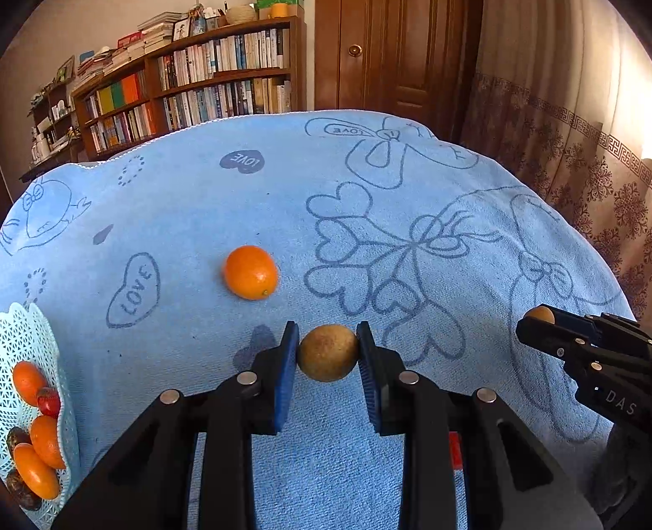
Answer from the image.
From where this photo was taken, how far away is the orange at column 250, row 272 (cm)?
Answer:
Roughly 16.7 cm.
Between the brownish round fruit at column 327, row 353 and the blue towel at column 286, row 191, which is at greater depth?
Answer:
I'd go with the blue towel.
